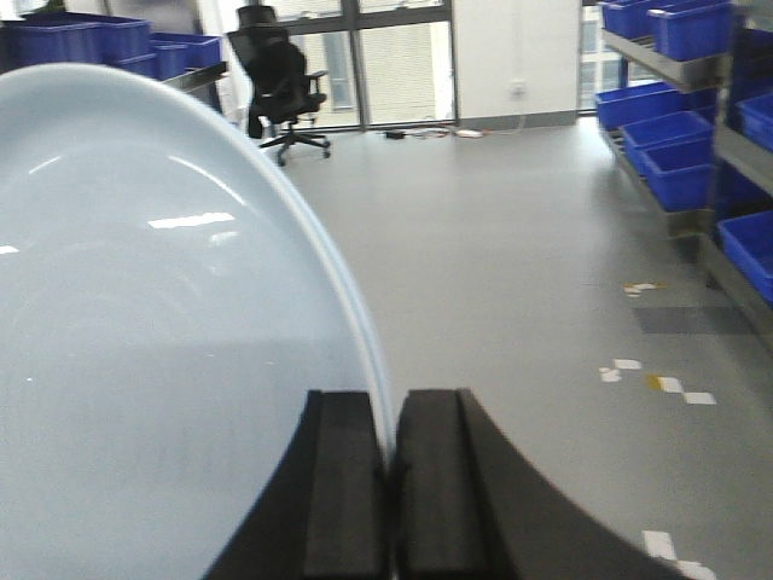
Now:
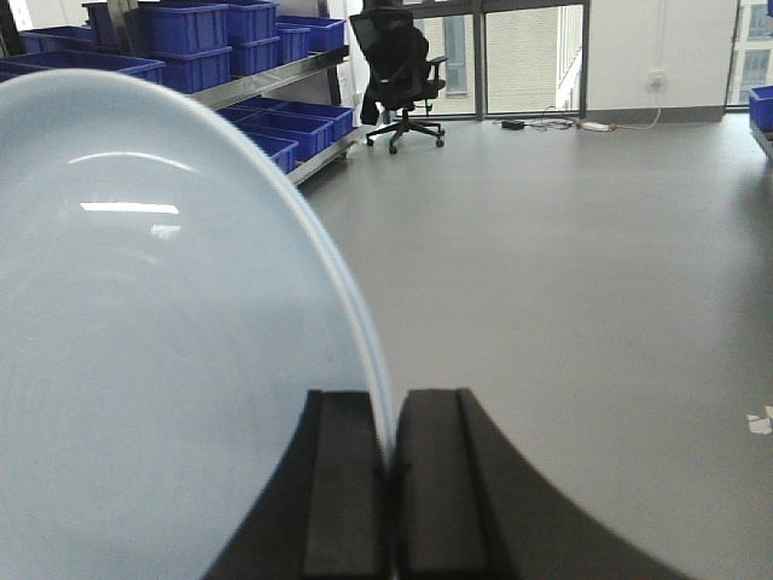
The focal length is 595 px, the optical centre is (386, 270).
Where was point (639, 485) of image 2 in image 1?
[522, 437]
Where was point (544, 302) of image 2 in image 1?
[432, 292]
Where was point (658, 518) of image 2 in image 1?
[539, 463]
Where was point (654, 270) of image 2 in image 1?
[525, 256]
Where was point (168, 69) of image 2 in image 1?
hidden
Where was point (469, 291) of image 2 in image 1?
[364, 289]
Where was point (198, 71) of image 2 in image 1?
hidden
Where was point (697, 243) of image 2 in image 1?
[560, 230]
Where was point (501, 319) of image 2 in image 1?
[396, 311]
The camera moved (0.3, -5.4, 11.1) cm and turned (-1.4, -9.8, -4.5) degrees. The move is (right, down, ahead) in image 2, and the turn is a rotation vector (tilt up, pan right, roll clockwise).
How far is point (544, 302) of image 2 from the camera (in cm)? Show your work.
Match in image 1: (432, 292)
Lens distortion: small
Without the rotation = (432, 292) rotated by (1.4, 9.8, 4.5) degrees = (535, 286)
Parallax in y = 286 − 302 = -16 px
Pixels from centre = 286 − 270 = 16 px
Depth = (focal length × move down − pixels from centre × move ahead) / parallax = (595 × (-5.4) − 16 × 11.1) / (-16) = (-3213 − 177.6) / (-16) = -3390.6 / (-16) = 211.9 cm
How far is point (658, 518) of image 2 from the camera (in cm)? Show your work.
Match in image 1: (539, 463)
Lens distortion: small
Without the rotation = (539, 463) rotated by (1.4, 9.8, 4.5) degrees = (635, 474)
Parallax in y = 474 − 518 = -44 px
Pixels from centre = 474 − 270 = 204 px
Depth = (focal length × move down − pixels from centre × move ahead) / parallax = (595 × (-5.4) − 204 × 11.1) / (-44) = (-3213 − 2264.4) / (-44) = -5477.4 / (-44) = 124.5 cm
